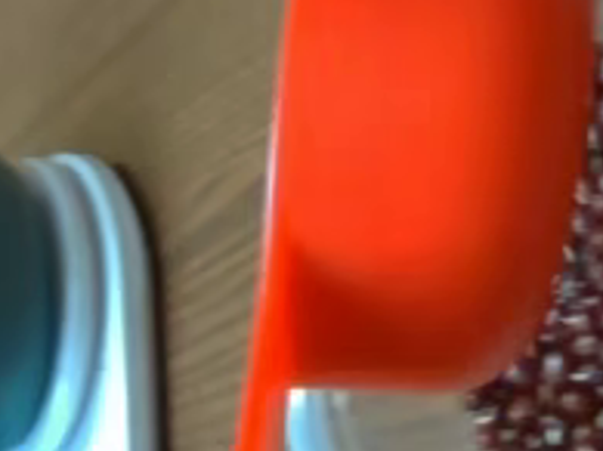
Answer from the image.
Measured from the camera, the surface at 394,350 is 10 cm away.
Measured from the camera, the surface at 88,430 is 40 cm away.
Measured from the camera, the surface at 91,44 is 51 cm away.
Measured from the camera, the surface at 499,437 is 21 cm away.
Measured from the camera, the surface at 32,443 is 40 cm away.
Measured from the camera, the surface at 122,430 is 38 cm away.
